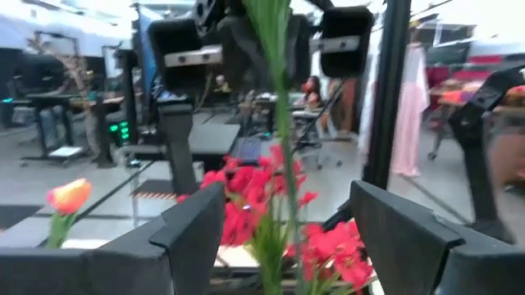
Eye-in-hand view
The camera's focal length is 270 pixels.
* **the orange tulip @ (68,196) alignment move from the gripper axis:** 24.9 centimetres to the left, 10.6 centimetres down.
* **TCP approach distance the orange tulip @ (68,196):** 18.3 centimetres.
